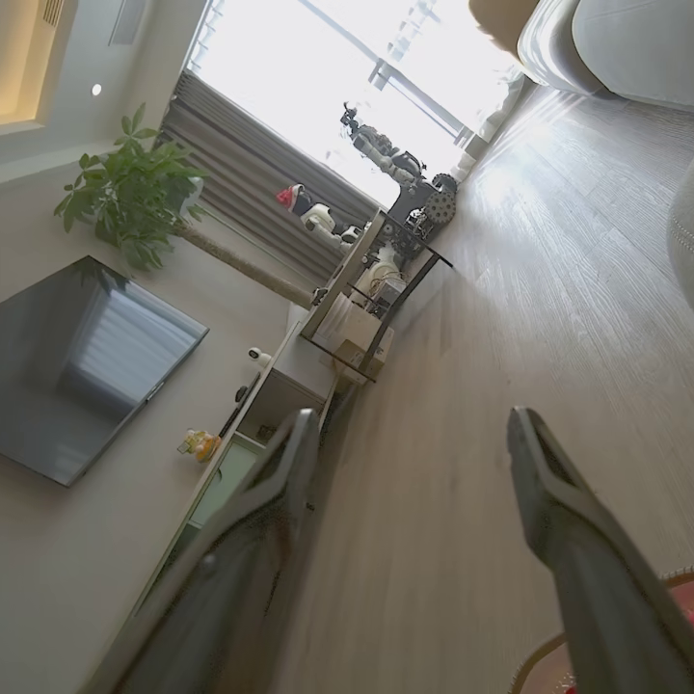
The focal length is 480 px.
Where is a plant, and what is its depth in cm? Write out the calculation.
Location: (131, 192)
Edge pixels: (90, 153), (177, 233)
Size in the image = sqrt((177 - 90)^2 + (233 - 153)^2) = 118 px
Actual size ≈ 85.0 cm
Depth = focal length * actual size / size in the image = 480 * 85.0 / 118 = 345.8 cm
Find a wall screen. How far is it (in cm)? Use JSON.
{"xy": [39, 366], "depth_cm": 214.9}
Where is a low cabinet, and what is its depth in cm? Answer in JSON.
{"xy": [275, 386], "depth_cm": 243.8}
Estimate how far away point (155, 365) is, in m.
2.46
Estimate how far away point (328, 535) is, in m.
1.86
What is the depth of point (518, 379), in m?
1.23
